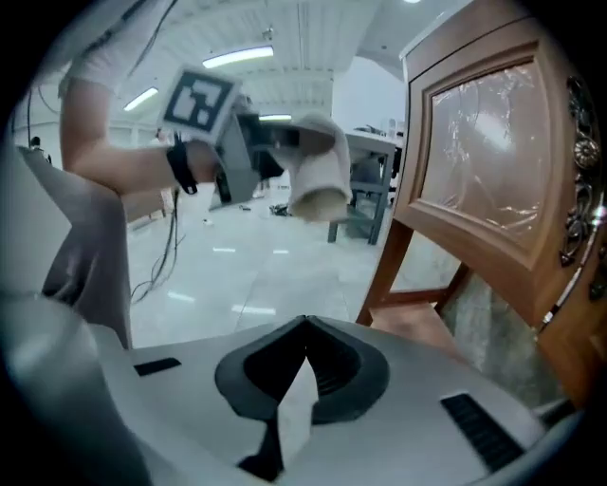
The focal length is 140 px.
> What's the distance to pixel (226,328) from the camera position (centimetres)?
It's about 40 cm away.
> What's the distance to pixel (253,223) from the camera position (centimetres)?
It's about 131 cm away.
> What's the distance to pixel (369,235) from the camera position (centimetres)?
It's about 115 cm away.
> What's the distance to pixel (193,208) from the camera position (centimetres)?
It's about 167 cm away.
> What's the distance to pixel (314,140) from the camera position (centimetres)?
It's about 14 cm away.
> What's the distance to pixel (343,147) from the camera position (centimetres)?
It's about 16 cm away.
